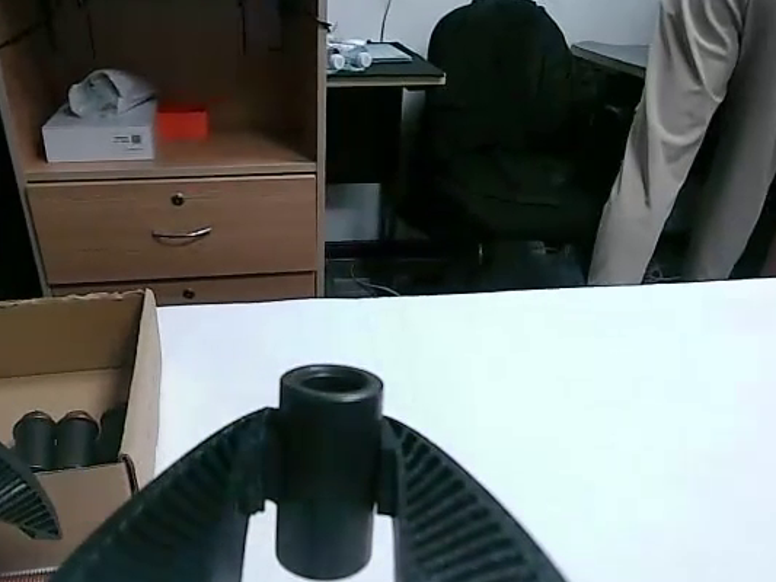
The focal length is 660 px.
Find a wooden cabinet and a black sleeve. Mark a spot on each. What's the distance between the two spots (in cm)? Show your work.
Wooden cabinet: at (171, 204), depth ≈ 96.4 cm
Black sleeve: at (328, 488), depth ≈ 12.5 cm
Difference in the image plane ≈ 31.5 cm
Depth difference = 96.4 - 12.5 = 83.9 cm
Total distance = √(difference in the image plane² + depth difference²) = √(31.5² + 83.9²) = 89.6 cm
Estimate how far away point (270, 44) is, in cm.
107.3
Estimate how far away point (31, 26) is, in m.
0.952
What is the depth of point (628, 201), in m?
1.237
